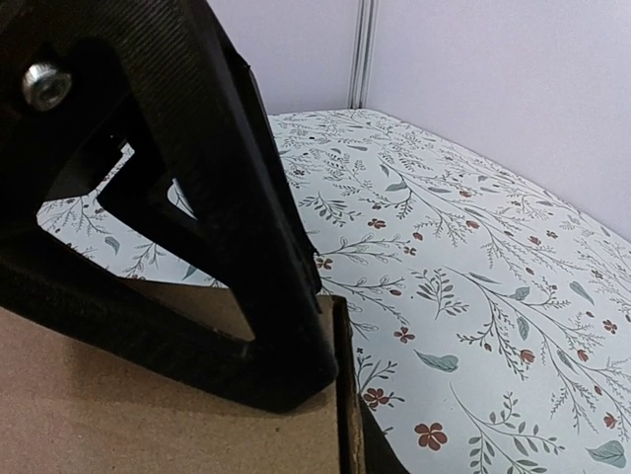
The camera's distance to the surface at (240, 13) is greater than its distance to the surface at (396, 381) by 34.6cm.
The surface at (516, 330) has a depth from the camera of 20.2cm.
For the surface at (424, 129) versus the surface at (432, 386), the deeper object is the surface at (424, 129).
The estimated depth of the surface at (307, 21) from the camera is 59.3cm.
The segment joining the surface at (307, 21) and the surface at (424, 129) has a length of 32.7cm.
